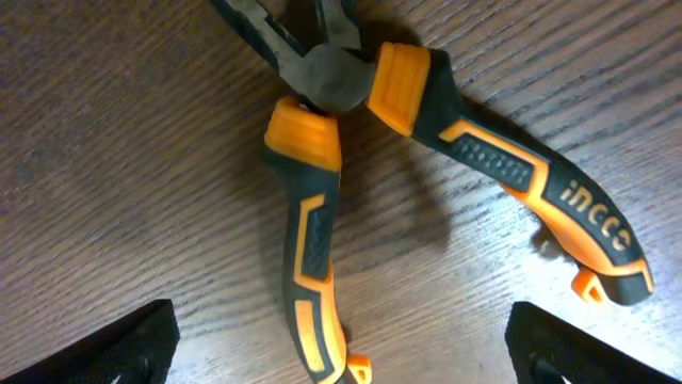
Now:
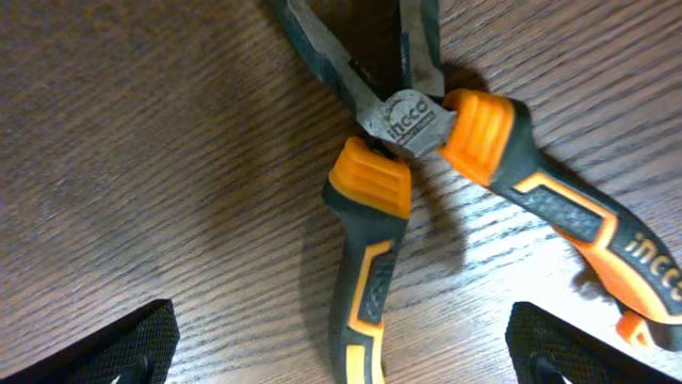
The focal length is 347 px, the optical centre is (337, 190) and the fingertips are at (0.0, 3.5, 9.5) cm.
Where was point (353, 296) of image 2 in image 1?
[295, 251]
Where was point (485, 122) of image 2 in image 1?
[400, 70]
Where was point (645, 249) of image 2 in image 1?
[580, 197]
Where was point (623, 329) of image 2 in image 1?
[577, 285]
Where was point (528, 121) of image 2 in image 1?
[446, 68]
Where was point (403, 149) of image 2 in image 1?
[329, 104]
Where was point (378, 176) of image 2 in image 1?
[304, 130]
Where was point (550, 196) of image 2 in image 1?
[477, 145]
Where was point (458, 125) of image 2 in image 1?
[377, 76]
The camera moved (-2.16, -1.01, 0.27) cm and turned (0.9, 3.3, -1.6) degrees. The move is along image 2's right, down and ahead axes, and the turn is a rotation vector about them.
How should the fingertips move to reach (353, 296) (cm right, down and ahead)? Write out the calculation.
Same point in image 1: (295, 251)
Lens distortion: small
With the camera's turn undone = (295, 251) rotated by (-0.9, -3.3, 1.6) degrees = (273, 256)
Shift in x = 273 - 353 = -80 px
Pixels from centre = 273 - 337 = -64 px
Depth = (focal length * move right - pixels from centre * move ahead) / shift = (347 * (-2.16) - (-64) * 0.27) / (-80) = (-749.52 - (-17.28)) / (-80) = -732.24 / (-80) = 9.2 cm
Right of the camera = (x - centre x) * depth / focal length = (353 - 337) * 9.2 / 347 = 0.4 cm
Down from the camera = (y - centre y) * depth / focal length = (296 - 190) * 9.2 / 347 = 2.8 cm
From the fingertips = (right, down, depth) - fingertips = (0.4, 2.8, 9.2) - (0.0, 3.5, 9.5) = (0.4, -0.7, -0.3) cm
Between the fingers? yes
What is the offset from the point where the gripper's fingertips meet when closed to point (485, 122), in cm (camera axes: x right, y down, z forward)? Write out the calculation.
Same point in image 1: (400, 70)
Lens distortion: small
With the camera's turn undone = (400, 70) rotated by (-0.9, -3.3, 1.6) degrees = (382, 79)
Shift in x = 382 - 485 = -103 px
Pixels from centre = 382 - 337 = 45 px
Depth = (focal length * move right - pixels from centre * move ahead) / shift = (347 * (-2.16) - 45 * 0.27) / (-103) = (-749.52 - 12.15) / (-103) = -761.67 / (-103) = 7.4 cm
Right of the camera = (x - centre x) * depth / focal length = (485 - 337) * 7.4 / 347 = 3.2 cm
Down from the camera = (y - centre y) * depth / focal length = (122 - 190) * 7.4 / 347 = -1.5 cm
From the fingertips = (right, down, depth) - fingertips = (3.2, -1.5, 7.4) - (0.0, 3.5, 9.5) = (3.2, -5.0, -2.1) cm
Between the fingers? no
